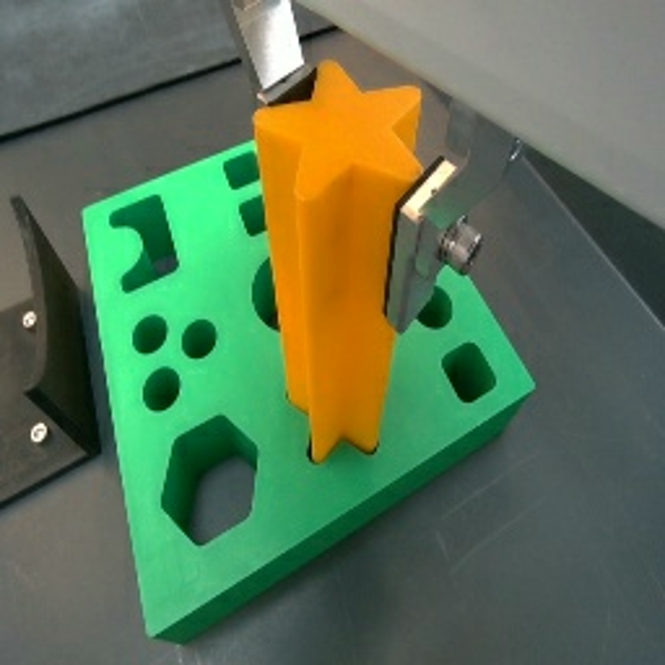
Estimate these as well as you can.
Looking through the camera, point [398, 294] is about 12.8 cm away.
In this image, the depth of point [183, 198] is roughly 30.5 cm.
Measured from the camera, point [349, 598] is 24.0 cm away.
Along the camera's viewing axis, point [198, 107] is 42.9 cm out.
